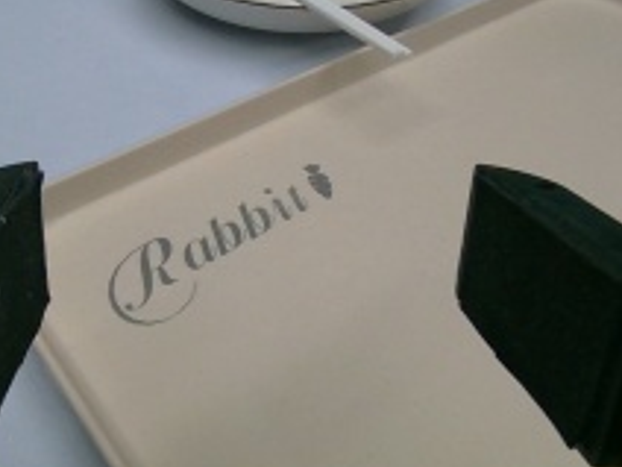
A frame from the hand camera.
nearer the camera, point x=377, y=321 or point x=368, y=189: point x=377, y=321
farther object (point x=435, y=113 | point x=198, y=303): point x=435, y=113
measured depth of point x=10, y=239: 0.081 m
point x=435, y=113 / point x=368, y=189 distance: 0.065 m
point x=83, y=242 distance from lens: 0.213 m
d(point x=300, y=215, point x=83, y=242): 0.079 m
